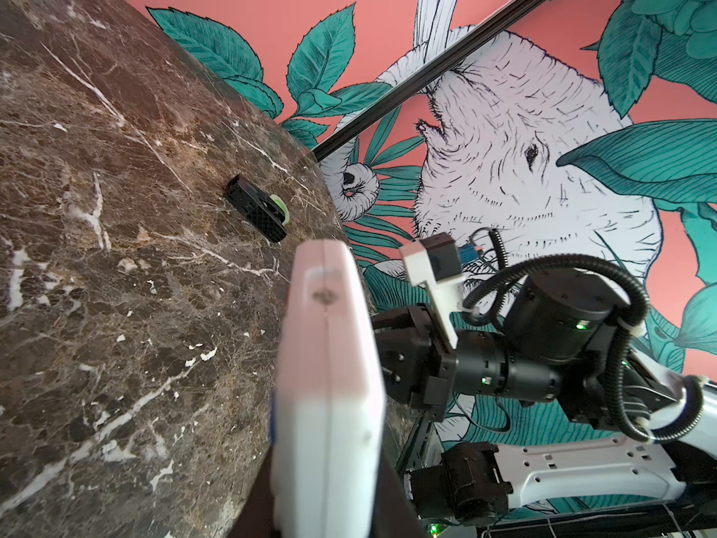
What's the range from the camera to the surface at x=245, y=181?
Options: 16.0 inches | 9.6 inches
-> 16.0 inches
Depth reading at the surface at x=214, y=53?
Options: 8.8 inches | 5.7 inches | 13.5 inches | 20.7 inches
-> 20.7 inches
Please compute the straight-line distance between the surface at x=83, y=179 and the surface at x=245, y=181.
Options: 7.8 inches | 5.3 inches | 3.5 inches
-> 7.8 inches
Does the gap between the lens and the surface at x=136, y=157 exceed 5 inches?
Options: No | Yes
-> Yes
